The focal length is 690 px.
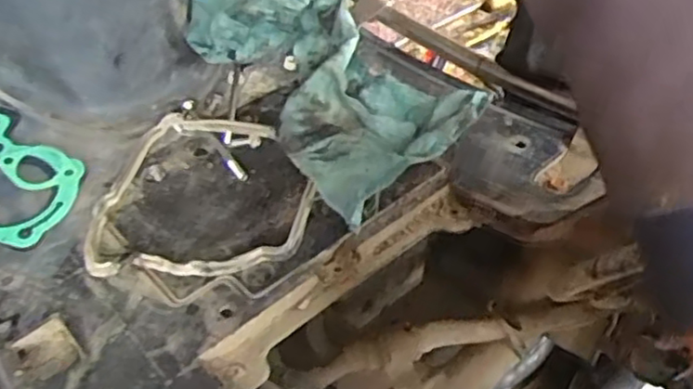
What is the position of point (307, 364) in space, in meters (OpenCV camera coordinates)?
(-0.025, 0.114, 0.473)

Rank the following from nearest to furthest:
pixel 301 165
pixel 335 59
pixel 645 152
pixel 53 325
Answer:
pixel 645 152
pixel 53 325
pixel 301 165
pixel 335 59

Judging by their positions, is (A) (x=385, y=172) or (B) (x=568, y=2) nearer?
(B) (x=568, y=2)

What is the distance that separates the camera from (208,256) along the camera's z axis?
0.43m

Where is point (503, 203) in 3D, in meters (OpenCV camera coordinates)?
(0.100, 0.006, 0.432)

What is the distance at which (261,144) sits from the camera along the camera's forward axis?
0.51 metres

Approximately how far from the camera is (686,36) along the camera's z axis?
183 mm

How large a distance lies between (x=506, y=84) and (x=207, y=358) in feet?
1.02

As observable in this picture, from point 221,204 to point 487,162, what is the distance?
0.601 ft

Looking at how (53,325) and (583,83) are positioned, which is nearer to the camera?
(583,83)

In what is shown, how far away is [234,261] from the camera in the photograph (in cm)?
41.7

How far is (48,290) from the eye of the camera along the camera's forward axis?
0.43 metres

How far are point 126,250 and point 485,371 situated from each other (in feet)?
0.80

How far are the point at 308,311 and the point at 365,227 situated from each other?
2.64 inches

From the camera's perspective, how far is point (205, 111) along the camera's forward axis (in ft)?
1.79

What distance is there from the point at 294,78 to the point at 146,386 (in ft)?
0.94

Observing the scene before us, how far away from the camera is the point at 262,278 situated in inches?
16.90

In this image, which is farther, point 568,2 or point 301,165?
point 301,165

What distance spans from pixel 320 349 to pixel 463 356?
0.316 ft

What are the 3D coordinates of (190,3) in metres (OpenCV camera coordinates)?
(-0.125, -0.155, 0.560)

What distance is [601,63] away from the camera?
0.20 metres

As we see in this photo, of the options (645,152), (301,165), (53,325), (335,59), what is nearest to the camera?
(645,152)

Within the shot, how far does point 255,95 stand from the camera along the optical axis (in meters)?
0.57
